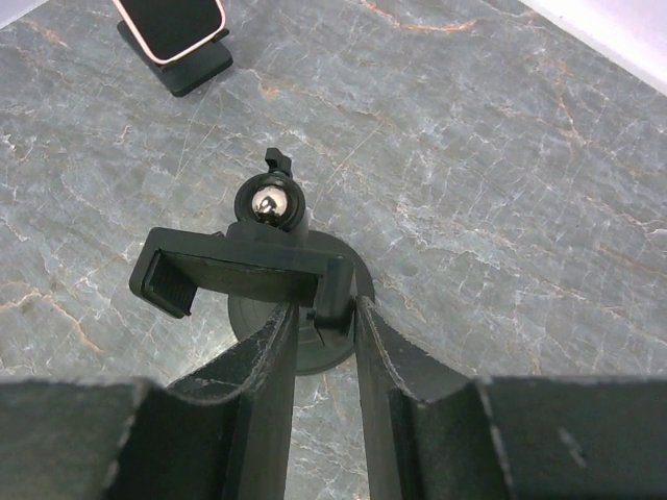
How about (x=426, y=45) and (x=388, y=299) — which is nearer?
(x=388, y=299)

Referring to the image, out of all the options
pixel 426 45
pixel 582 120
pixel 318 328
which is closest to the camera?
pixel 318 328

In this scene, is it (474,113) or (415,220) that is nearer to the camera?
(415,220)

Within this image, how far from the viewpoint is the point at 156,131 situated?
0.376 meters

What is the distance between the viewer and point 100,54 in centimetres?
40.8

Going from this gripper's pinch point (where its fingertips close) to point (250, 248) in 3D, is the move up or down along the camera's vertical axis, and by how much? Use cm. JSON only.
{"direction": "up", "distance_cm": 2.1}

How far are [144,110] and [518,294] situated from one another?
37.1cm

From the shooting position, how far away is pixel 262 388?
7.3 centimetres

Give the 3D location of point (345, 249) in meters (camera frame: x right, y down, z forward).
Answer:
(0.011, -0.001, 0.327)

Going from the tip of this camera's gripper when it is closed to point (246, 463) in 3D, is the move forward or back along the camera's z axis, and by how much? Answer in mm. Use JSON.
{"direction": "back", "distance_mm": 90}

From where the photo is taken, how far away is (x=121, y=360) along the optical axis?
0.307m

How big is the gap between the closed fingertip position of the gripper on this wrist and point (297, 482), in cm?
19.1

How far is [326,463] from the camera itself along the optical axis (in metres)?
0.282

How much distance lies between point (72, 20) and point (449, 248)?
449 millimetres

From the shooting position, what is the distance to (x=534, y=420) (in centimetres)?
3.2

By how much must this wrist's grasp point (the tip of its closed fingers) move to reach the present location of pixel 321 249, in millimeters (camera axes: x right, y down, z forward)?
(-6, -22, 174)

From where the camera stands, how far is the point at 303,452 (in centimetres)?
28.5

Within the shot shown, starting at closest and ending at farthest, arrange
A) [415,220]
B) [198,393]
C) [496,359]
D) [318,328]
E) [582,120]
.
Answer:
[198,393] < [318,328] < [496,359] < [415,220] < [582,120]

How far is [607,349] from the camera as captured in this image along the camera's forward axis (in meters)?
0.305

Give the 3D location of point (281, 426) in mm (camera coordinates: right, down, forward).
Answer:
(-12, 42, 97)

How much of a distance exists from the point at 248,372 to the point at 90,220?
0.330 meters

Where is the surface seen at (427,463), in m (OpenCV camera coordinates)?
(0.013, 0.028, 0.053)

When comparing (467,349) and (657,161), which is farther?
(657,161)

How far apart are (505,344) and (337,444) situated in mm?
146

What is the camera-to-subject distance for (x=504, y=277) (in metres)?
0.325

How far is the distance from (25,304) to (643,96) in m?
0.575

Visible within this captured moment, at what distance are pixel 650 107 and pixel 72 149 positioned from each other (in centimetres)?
53.8
